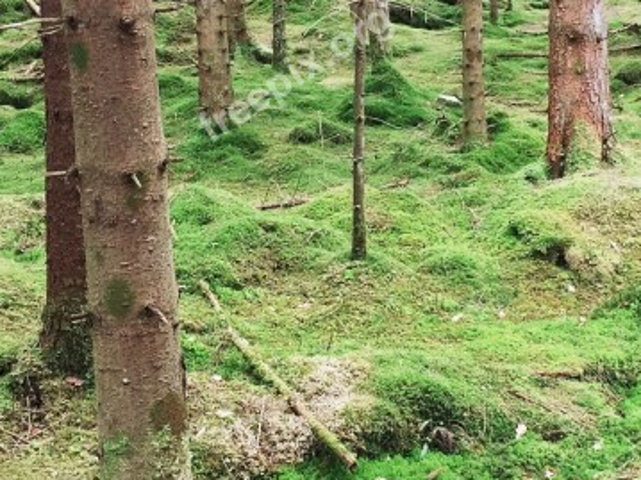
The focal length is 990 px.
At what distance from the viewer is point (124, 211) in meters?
3.00

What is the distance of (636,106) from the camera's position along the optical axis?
47.4 feet

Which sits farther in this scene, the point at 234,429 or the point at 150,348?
the point at 234,429

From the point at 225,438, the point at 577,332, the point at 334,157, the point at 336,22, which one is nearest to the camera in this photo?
the point at 225,438

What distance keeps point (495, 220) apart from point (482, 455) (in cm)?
310

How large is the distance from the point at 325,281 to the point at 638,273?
7.65 feet

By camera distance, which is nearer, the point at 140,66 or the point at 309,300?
the point at 140,66

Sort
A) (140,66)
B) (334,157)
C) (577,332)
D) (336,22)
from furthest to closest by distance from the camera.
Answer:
(336,22), (334,157), (577,332), (140,66)

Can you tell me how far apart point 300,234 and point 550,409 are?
2739 millimetres

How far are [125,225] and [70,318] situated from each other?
3.06 metres

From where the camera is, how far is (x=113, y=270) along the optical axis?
9.96ft

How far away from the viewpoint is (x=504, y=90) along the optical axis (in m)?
14.9

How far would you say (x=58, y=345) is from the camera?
19.6 feet

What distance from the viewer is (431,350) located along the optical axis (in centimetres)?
635

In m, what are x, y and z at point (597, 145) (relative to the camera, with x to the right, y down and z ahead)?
(2.53, -0.87, 8.92)

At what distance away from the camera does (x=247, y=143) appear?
1198cm

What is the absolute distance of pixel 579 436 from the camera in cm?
562

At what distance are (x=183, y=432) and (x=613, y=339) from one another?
13.5ft

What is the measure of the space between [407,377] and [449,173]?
5.09 meters

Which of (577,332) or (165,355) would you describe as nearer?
(165,355)

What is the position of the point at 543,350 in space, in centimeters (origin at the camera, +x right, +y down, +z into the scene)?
(143, 70, 638)

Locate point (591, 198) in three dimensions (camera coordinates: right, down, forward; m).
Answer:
(2.23, -0.34, 8.07)

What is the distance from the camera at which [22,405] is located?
5.81 m
